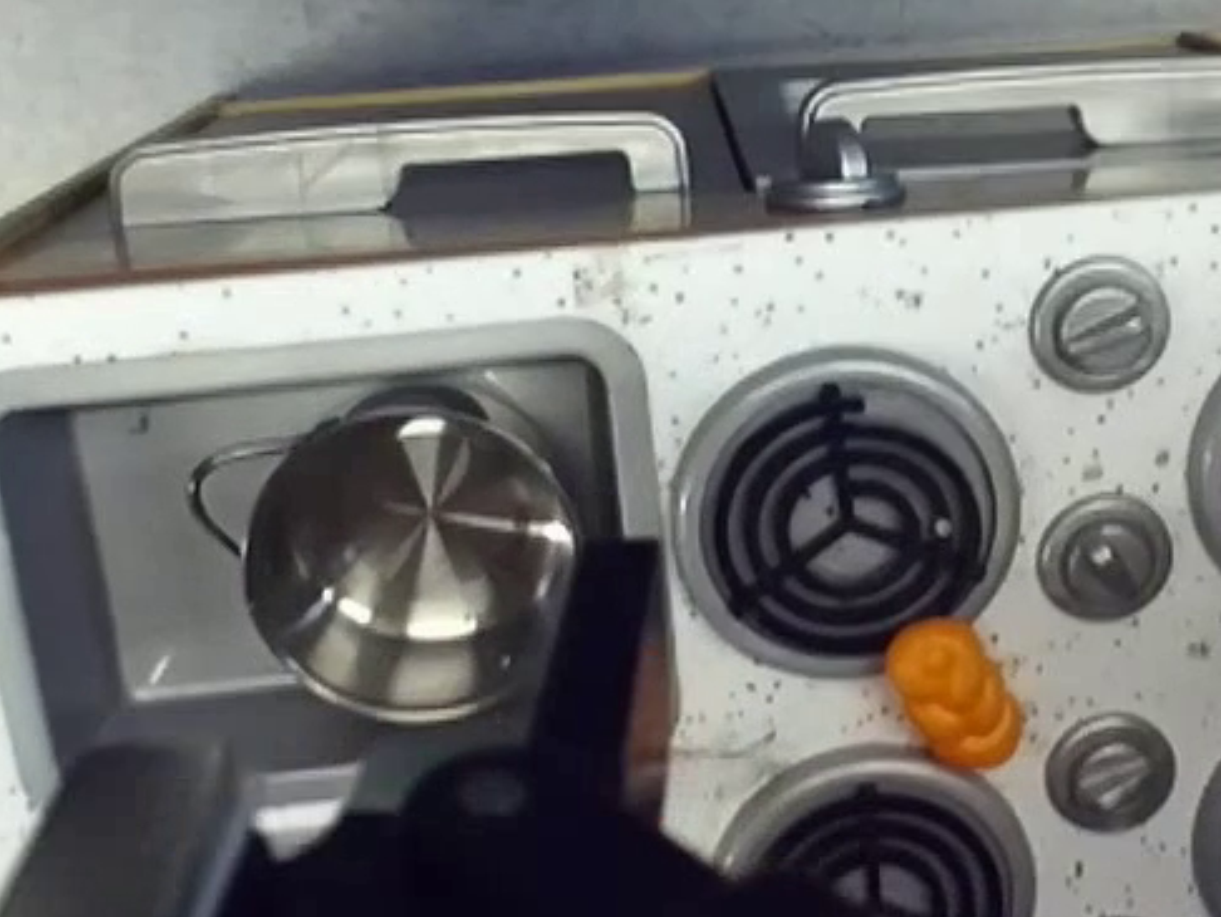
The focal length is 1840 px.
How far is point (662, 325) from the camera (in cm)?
68.9
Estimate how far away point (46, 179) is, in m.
1.23
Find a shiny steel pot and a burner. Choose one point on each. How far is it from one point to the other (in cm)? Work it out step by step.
Shiny steel pot: at (408, 548), depth ≈ 71.3 cm
Burner: at (842, 498), depth ≈ 70.6 cm
Offset across the image ≈ 16.9 cm
Depth offset = 71.3 - 70.6 = 0.7 cm
Distance = √(offset across the image² + depth offset²) = √(16.9² + 0.7²) = 16.9 cm
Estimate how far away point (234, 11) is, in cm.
122.1
